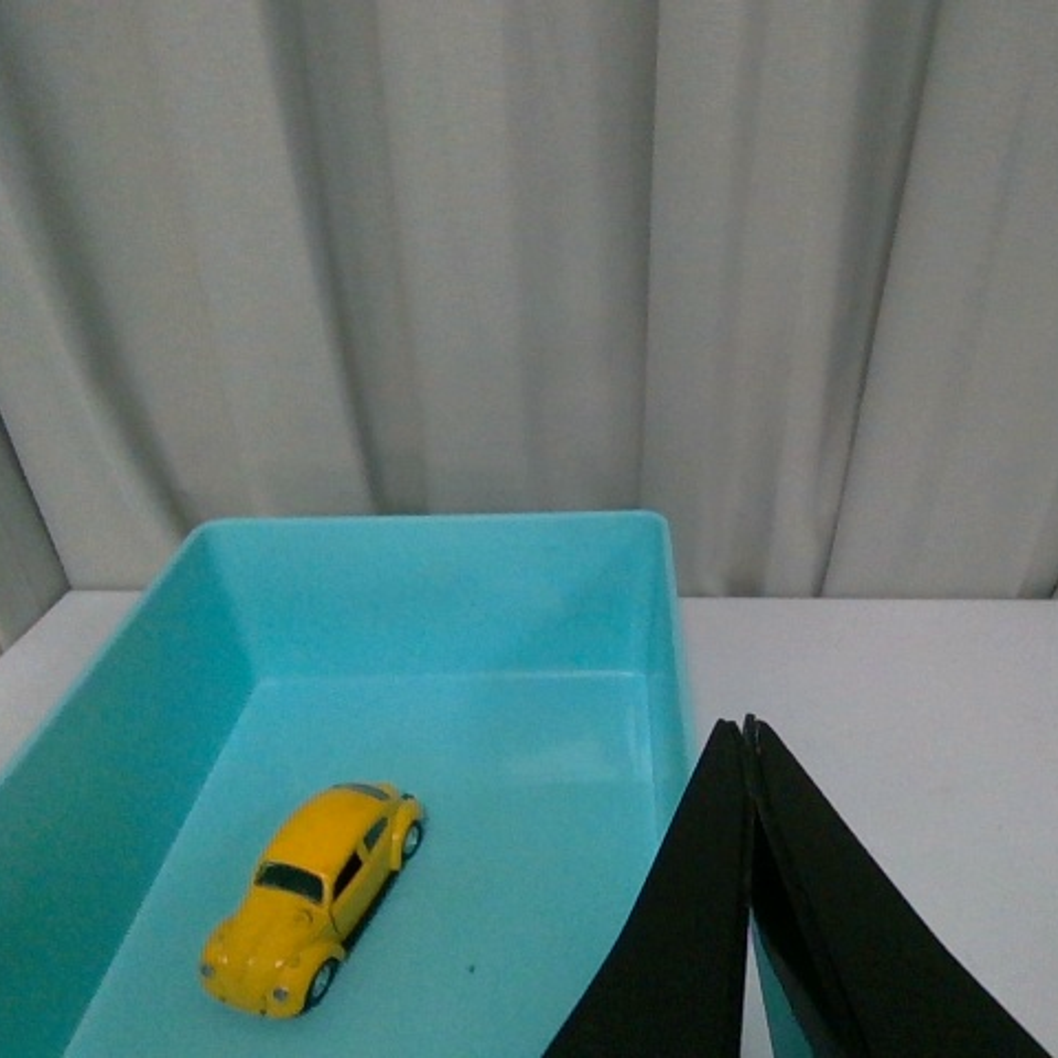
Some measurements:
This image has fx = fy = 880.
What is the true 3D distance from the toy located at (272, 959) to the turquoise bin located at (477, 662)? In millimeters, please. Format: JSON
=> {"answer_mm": 200}
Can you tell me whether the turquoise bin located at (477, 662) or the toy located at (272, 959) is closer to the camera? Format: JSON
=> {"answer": "toy"}
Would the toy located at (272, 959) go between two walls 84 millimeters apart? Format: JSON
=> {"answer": true}
